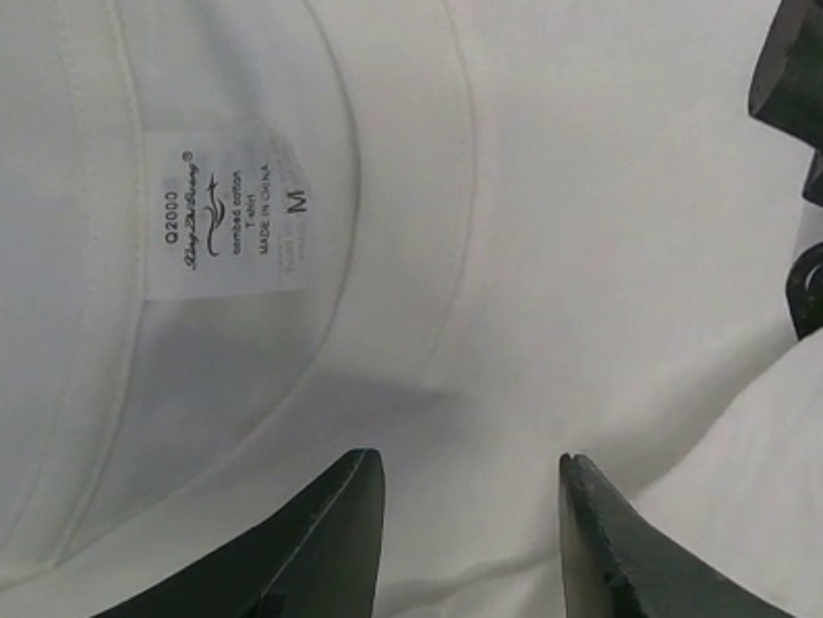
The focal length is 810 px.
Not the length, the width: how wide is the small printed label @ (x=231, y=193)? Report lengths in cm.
2.7cm
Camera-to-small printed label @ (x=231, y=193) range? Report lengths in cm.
14.5cm
